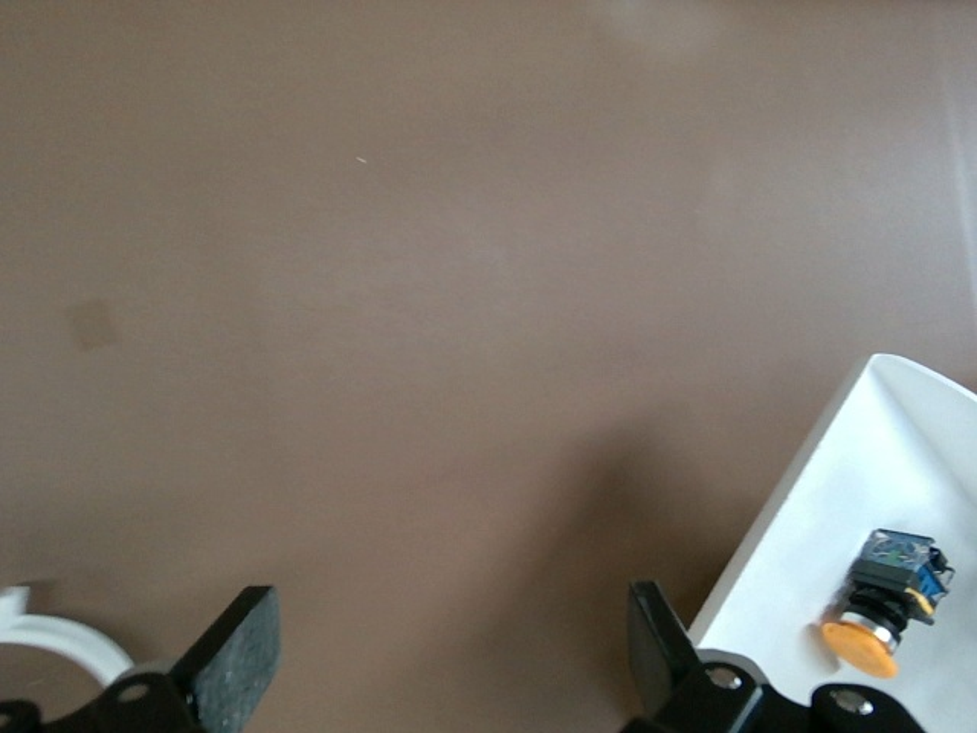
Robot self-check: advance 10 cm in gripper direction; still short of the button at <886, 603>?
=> Yes
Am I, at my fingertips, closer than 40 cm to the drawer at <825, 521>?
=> Yes
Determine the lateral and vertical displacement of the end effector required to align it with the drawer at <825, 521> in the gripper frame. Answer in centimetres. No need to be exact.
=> The sideways and vertical offset from the gripper's axis to the drawer at <825, 521> is 20 cm to the right and 4 cm down.
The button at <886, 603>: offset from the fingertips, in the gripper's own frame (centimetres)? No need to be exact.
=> The gripper should go 23 cm to the right, 8 cm down and 15 cm forward.
